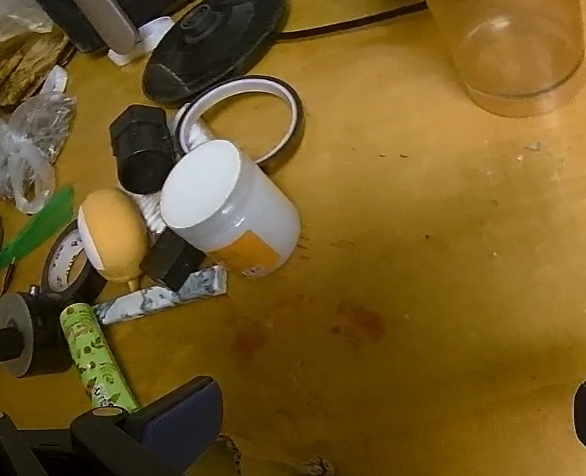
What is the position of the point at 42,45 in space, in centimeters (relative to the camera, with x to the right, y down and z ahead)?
(-38.0, -27.8, 70.2)

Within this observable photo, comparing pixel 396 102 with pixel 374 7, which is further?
pixel 374 7

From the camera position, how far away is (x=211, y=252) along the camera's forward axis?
0.279 m

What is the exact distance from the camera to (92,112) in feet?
1.758

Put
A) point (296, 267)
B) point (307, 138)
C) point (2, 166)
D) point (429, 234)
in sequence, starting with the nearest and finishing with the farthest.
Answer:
point (429, 234) → point (296, 267) → point (307, 138) → point (2, 166)

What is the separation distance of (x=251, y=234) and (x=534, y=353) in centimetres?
14.6

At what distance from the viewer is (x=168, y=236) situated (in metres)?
0.331

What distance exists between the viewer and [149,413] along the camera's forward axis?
10.2 cm

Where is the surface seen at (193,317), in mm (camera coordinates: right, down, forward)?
(-60, 46, 316)

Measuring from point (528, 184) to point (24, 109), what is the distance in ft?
1.730

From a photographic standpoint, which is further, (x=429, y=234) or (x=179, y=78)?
(x=179, y=78)

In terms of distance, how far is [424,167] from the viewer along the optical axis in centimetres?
28.1

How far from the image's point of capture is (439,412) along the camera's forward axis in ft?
0.707

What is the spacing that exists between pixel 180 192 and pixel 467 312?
15.4 cm

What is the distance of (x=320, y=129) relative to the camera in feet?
1.105

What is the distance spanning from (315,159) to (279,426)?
6.20 inches

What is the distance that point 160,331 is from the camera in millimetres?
326

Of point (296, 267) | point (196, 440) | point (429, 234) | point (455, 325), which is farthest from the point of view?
point (296, 267)

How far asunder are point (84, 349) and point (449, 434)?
225 millimetres

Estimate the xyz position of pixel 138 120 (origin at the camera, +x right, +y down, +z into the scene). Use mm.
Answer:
(-104, -76, 342)

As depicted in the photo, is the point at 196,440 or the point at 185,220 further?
the point at 185,220

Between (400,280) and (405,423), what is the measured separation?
70 millimetres

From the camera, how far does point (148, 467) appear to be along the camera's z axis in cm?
7.5
